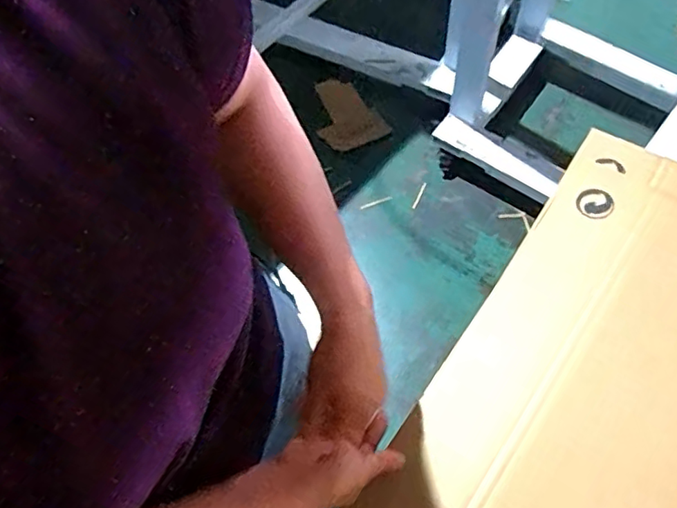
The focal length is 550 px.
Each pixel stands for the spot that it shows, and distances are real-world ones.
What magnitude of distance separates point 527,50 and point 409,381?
1119mm

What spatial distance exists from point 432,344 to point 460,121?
2.211 ft

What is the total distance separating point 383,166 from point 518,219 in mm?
433

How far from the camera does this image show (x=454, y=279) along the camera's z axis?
4.898 feet

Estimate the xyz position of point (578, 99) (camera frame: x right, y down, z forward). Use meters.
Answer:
(0.776, -0.498, 1.747)

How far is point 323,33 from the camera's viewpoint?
1.86 m

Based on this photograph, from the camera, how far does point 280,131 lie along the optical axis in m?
0.43

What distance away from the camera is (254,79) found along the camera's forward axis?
41.8cm

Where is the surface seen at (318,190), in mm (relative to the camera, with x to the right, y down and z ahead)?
(-15, -51, 451)

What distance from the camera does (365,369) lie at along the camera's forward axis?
44.0 cm

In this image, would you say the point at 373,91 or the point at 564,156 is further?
the point at 373,91

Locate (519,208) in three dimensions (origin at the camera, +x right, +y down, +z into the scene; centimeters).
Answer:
(52.5, -13.1, 156.2)

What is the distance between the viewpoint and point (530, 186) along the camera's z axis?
1.52m

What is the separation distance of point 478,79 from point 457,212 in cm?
42.3

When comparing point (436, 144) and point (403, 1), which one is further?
point (403, 1)

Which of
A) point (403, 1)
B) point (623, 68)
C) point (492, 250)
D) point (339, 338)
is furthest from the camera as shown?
point (403, 1)

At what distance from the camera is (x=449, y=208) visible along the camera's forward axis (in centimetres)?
159.5

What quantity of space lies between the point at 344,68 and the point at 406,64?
213 millimetres

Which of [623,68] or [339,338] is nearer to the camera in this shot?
[339,338]

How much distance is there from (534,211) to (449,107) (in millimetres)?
404

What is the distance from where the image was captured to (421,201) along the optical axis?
1.62 meters

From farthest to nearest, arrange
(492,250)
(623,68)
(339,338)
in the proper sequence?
(623,68) > (492,250) > (339,338)

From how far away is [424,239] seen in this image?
5.132 feet
